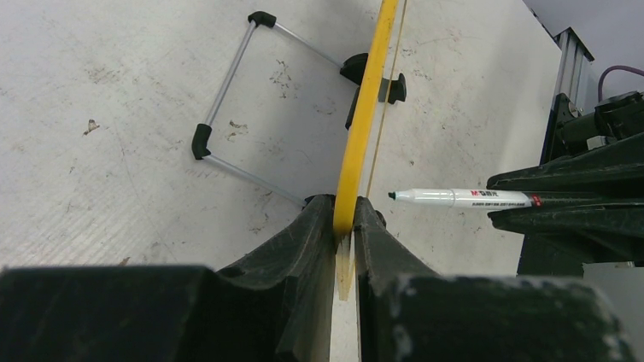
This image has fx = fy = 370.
the marker separation from fingertips (inches) ... 3
